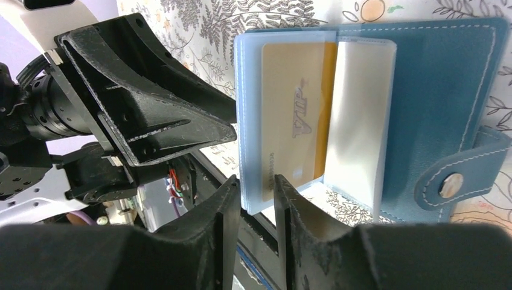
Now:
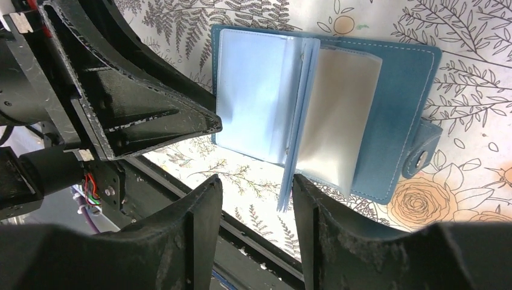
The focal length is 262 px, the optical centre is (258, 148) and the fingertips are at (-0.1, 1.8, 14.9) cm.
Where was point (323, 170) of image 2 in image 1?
[350, 186]
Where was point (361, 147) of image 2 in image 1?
[391, 160]
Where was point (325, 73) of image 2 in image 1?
[347, 70]
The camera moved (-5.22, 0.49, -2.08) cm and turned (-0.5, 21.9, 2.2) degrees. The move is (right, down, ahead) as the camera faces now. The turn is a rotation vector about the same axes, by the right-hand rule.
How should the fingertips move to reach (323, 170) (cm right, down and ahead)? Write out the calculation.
Same point in image 1: (350, 186)
Lens distortion: small
With the camera's turn undone = (350, 186) rotated by (0.5, -21.9, -2.2) degrees = (248, 180)
Shift in x = 248 − 323 = -75 px
Pixels from centre = 248 − 258 = -10 px
Depth = (focal length × move right − pixels from centre × move ahead) ÷ shift = (262 × (-5.22) − (-10) × (-2.08)) ÷ (-75) = (-1367.64 − 20.8) ÷ (-75) = -1388.44 ÷ (-75) = 18.5 cm
Right of the camera = (x − centre x) × depth ÷ focal length = (323 − 258) × 18.5 ÷ 262 = 4.6 cm
Down from the camera = (y − centre y) × depth ÷ focal length = (170 − 148) × 18.5 ÷ 262 = 1.6 cm
Offset = (right, down, depth) − fingertips = (4.6, 1.6, 18.5) − (-0.1, 1.8, 14.9) = (4.7, -0.2, 3.6) cm
Between the fingers? no
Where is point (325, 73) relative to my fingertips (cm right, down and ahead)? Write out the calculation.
Same point in image 1: (347, 70)
Lens distortion: small
With the camera's turn undone = (347, 70) rotated by (0.5, -21.9, -2.2) degrees = (241, 70)
Shift in x = 241 − 325 = -84 px
Pixels from centre = 241 − 258 = -17 px
Depth = (focal length × move right − pixels from centre × move ahead) ÷ shift = (262 × (-5.22) − (-17) × (-2.08)) ÷ (-84) = (-1367.64 − 35.36) ÷ (-84) = -1403 ÷ (-84) = 16.7 cm
Right of the camera = (x − centre x) × depth ÷ focal length = (325 − 258) × 16.7 ÷ 262 = 4.3 cm
Down from the camera = (y − centre y) × depth ÷ focal length = (73 − 148) × 16.7 ÷ 262 = -4.8 cm
Offset = (right, down, depth) − fingertips = (4.3, -4.8, 16.7) − (-0.1, 1.8, 14.9) = (4.4, -6.6, 1.8) cm
Between the fingers? no
